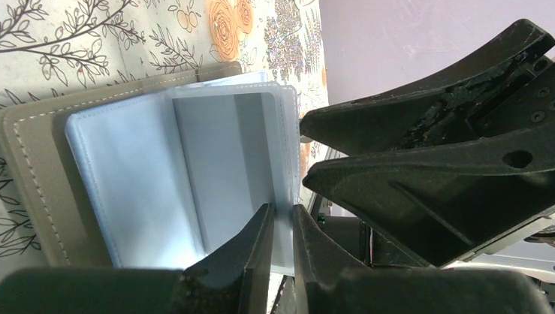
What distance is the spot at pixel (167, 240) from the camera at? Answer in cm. About 14.3 centimeters.
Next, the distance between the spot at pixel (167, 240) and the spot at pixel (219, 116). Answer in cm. About 5.9 centimeters.
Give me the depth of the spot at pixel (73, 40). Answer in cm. About 11.1 centimeters.
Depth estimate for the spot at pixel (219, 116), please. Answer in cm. About 14.3 centimeters.
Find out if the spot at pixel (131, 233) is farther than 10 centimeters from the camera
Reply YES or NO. YES.
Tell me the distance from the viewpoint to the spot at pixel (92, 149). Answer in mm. About 104 millimeters.
